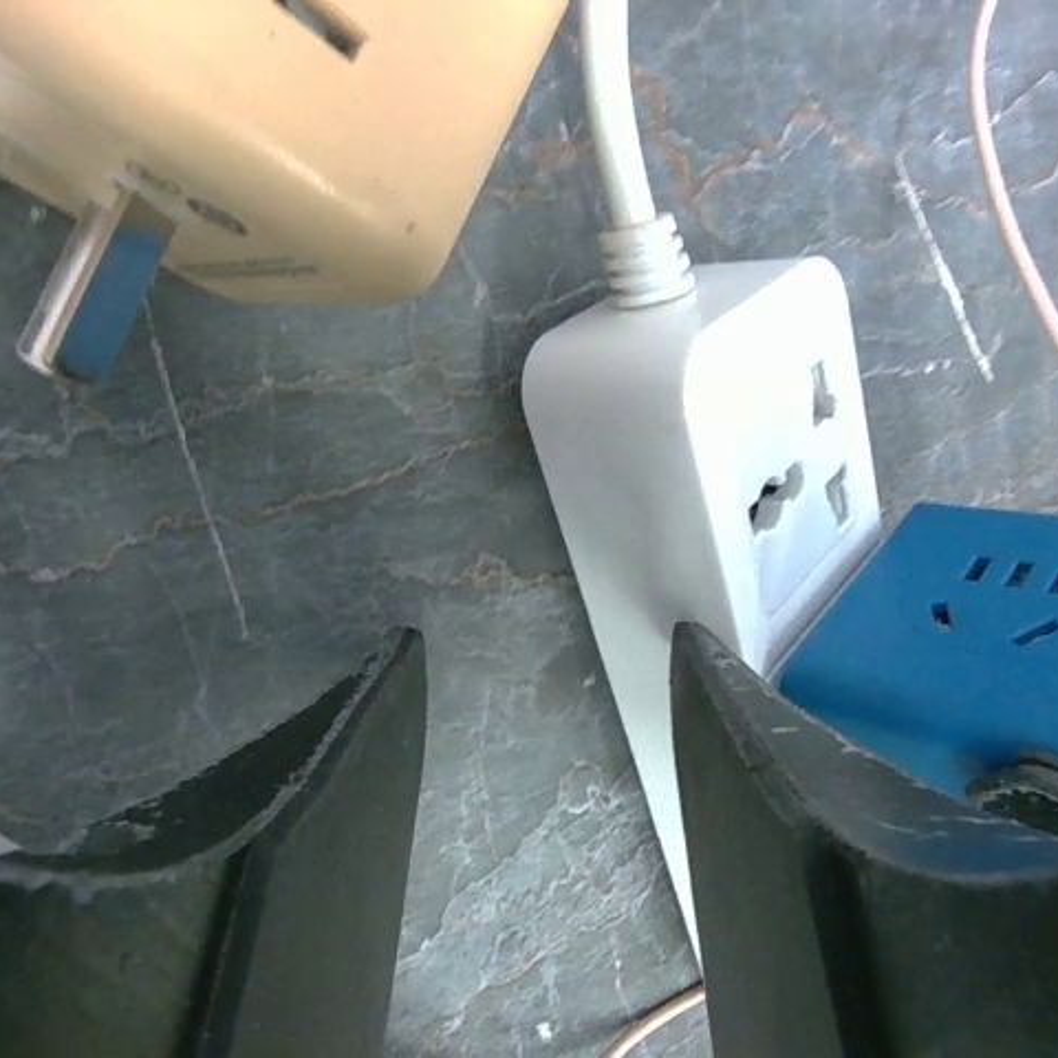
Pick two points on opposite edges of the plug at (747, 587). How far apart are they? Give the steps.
Real span ≈ 5.1 cm
Edge pixels: (596, 636), (867, 550)
Span in the image = √((867 - 596)² + (636 - 550)²) = 284 px
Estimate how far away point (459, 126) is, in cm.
8.2
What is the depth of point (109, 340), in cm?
8.8
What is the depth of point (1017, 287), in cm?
24.2
